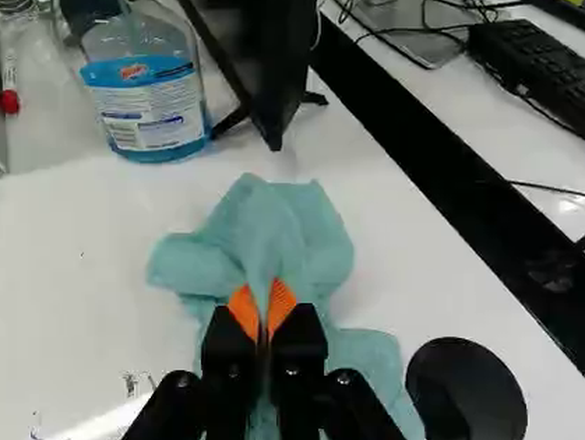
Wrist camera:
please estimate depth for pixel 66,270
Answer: About 28.5 centimeters
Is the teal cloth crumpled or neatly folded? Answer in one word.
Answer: Crumpled
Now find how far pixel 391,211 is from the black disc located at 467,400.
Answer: About 17.5 centimeters
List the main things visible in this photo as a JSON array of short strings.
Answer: ["teal cloth", "black gripper with orange tips", "bottle of blue liquid", "black disc", "black keyboard", "black stand", "cables", "red-tipped marker", "white desk"]
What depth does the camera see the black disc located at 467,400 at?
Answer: About 25.7 centimeters
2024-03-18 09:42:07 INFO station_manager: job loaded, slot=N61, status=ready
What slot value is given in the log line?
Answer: N61
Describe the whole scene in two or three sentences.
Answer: A black gripper with orange tips is pinching a teal cloth on a white desk. A clear bottle of blue liquid stands beyond the cloth, near a black stand, and a black disc lies to the right. Cables and a black keyboard can be seen at the upper right, past a dark strip.
